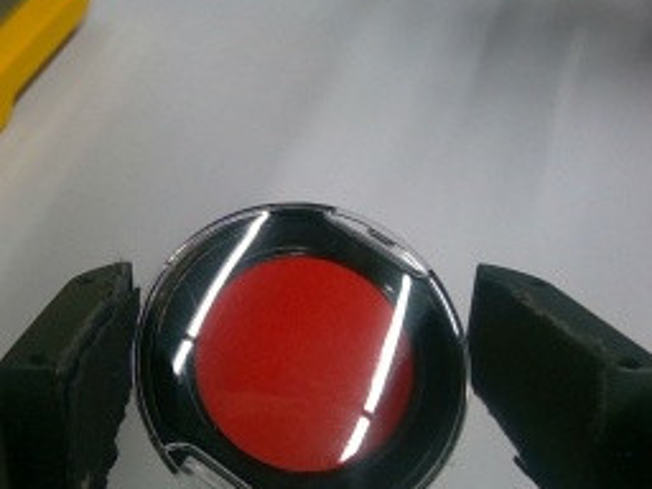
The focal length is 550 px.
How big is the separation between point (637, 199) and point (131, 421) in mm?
238

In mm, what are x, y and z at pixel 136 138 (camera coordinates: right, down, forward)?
(-83, -46, 234)

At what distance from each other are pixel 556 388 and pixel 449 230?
0.538ft

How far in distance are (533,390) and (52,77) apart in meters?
0.243

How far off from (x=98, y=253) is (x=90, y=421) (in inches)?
5.73

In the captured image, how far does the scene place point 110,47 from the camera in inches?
10.23

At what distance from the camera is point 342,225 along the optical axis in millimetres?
95

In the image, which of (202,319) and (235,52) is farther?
(235,52)

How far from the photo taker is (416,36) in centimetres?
30.3

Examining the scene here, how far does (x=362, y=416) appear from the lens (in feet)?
0.268

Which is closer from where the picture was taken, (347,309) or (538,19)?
(347,309)

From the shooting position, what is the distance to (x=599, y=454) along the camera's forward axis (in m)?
0.073

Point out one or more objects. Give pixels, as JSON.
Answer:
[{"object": "clear lid", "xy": [291, 350]}]

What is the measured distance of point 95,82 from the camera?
24.6cm

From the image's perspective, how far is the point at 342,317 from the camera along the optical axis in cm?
8.8

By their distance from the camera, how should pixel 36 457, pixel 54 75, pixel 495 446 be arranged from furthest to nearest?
pixel 54 75 → pixel 495 446 → pixel 36 457

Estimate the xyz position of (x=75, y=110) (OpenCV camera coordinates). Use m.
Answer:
(-0.112, -0.060, 0.236)

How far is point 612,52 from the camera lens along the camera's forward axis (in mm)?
324
